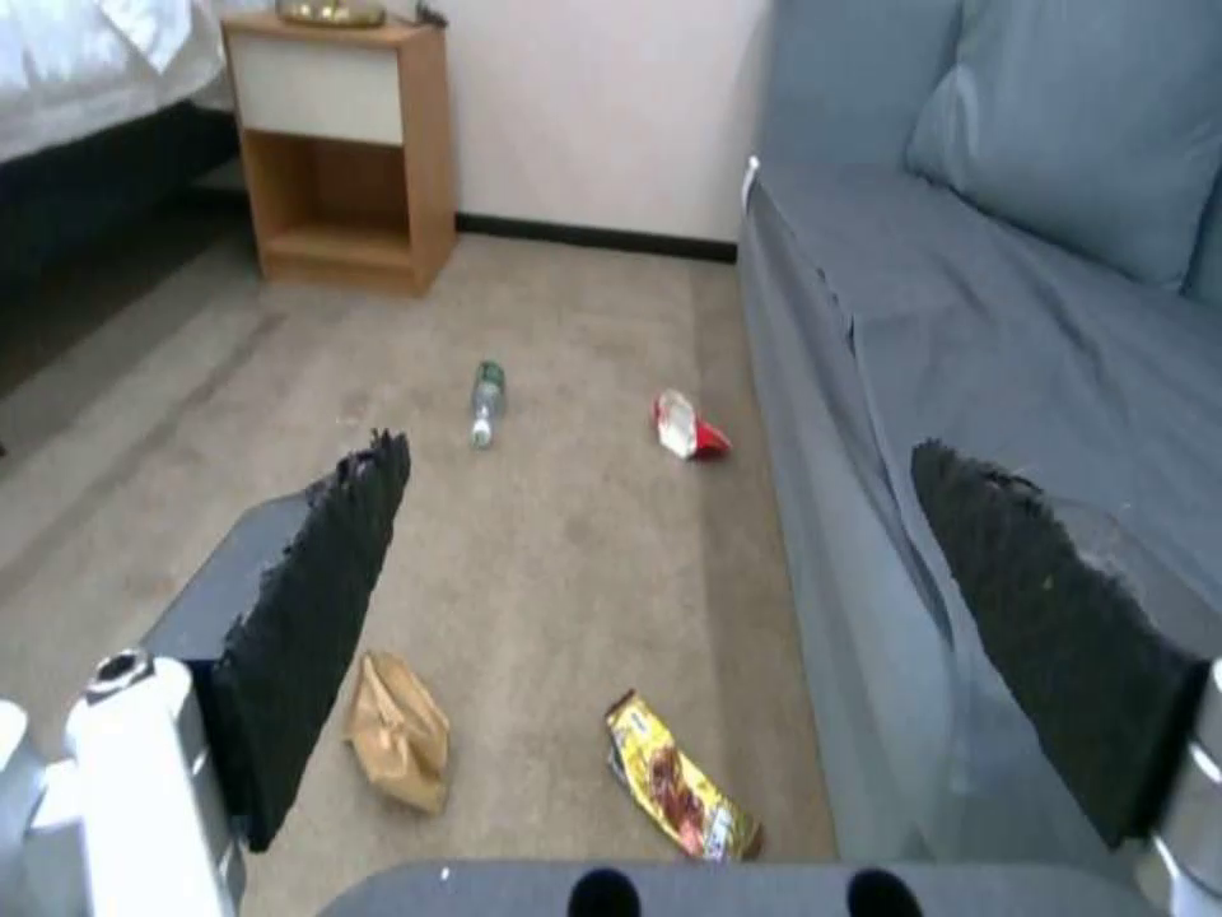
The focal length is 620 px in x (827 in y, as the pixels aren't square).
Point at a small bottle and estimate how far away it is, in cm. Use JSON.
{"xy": [485, 398], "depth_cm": 118.7}
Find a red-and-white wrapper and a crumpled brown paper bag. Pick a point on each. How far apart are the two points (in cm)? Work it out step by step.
Red-and-white wrapper: pixel (688, 427), depth ≈ 117.7 cm
Crumpled brown paper bag: pixel (400, 730), depth ≈ 67.0 cm
Offset across the image ≈ 45.8 cm
Depth offset = 117.7 - 67.0 = 50.7 cm
Total distance = √(offset across the image² + depth offset²) = √(45.8² + 50.7²) = 68.3 cm
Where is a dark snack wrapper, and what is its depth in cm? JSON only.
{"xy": [682, 778], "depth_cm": 72.4}
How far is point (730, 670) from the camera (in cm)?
85.6
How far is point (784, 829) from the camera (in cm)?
70.9
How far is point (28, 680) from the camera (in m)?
0.75
